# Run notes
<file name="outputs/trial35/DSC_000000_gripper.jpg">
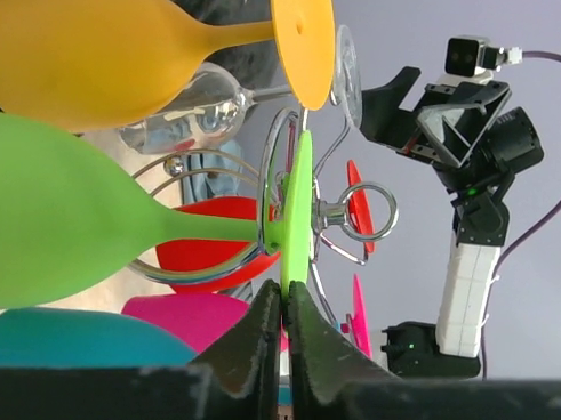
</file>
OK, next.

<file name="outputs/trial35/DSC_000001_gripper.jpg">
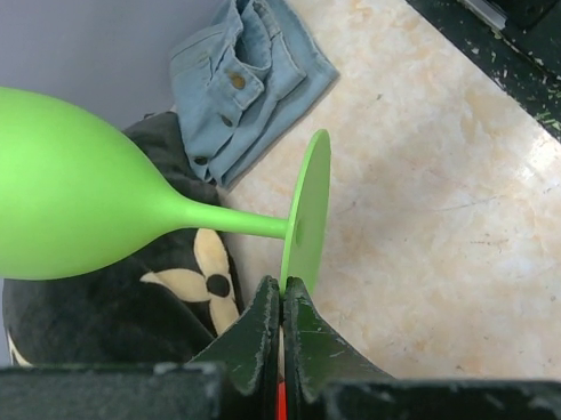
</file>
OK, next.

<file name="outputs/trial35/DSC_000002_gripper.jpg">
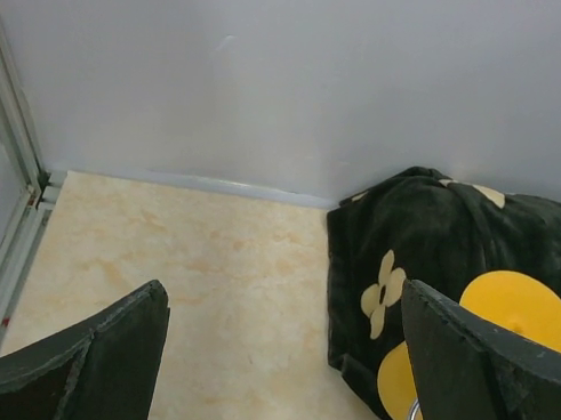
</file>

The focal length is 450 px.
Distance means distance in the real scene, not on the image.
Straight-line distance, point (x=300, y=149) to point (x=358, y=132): 3.3 inches.
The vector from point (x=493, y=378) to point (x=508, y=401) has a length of 0.2 inches.
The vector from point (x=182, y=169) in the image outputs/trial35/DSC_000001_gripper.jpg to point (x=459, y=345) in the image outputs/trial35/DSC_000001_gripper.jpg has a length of 15.8 inches.
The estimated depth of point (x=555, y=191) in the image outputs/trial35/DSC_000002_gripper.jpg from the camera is 28.0 inches.
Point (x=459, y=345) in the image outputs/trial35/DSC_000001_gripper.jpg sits 15.8 inches from the camera.
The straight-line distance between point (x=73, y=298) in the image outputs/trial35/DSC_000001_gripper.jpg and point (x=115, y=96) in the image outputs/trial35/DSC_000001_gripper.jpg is 15.2 inches.
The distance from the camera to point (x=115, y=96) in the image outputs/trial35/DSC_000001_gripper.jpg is 29.0 inches.
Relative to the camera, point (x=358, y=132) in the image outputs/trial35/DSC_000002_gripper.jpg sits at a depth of 24.4 inches.
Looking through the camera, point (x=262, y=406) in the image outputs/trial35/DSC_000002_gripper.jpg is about 20.5 inches away.
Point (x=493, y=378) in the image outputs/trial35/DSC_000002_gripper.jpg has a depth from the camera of 3.2 inches.
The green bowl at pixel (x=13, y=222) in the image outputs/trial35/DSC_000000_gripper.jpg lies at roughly 5.3 inches from the camera.
